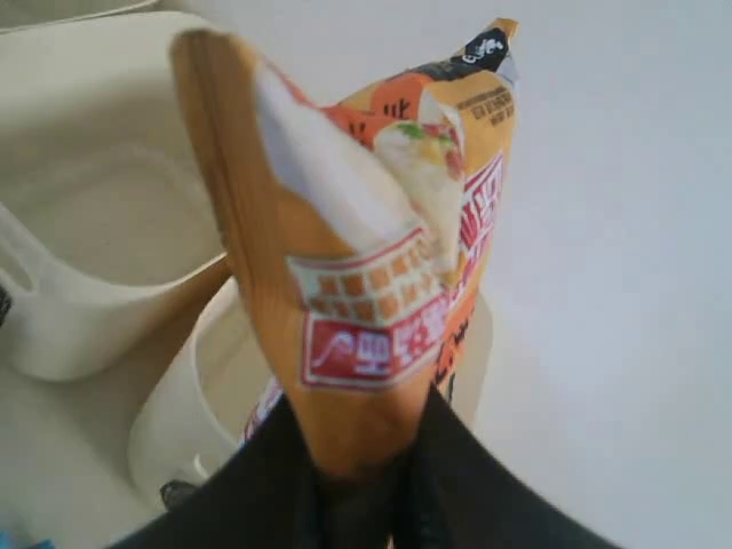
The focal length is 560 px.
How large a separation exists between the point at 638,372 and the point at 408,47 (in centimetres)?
29.3

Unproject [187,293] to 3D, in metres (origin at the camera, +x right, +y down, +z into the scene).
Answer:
(-0.107, 0.026, 0.340)

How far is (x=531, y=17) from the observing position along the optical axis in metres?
0.35

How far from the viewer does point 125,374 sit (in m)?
0.41

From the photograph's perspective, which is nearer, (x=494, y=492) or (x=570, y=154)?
(x=494, y=492)

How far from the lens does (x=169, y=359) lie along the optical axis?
431mm

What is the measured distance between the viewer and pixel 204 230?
51.4 cm

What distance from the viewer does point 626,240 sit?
0.39 m

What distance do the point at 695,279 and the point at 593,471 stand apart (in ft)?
0.70

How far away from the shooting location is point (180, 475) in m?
0.32

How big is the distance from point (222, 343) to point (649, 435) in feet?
1.11

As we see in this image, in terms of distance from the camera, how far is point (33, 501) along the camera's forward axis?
1.095 ft

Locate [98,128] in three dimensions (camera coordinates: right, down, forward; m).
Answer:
(-0.214, -0.098, 0.458)

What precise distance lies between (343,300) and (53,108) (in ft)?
1.33

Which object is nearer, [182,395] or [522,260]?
[182,395]

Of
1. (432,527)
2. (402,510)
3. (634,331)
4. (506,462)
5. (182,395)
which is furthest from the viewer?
(506,462)

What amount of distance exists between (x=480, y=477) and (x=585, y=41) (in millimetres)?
328

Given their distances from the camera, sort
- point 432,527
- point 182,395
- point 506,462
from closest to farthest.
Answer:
point 432,527 → point 182,395 → point 506,462

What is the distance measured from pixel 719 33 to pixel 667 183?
0.295ft

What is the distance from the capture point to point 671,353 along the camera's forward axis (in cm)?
40.8

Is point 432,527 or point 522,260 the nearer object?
point 432,527

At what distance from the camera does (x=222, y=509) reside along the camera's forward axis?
6.6 cm

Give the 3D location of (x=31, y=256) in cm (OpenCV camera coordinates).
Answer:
(-16.2, 0.3, 27.7)
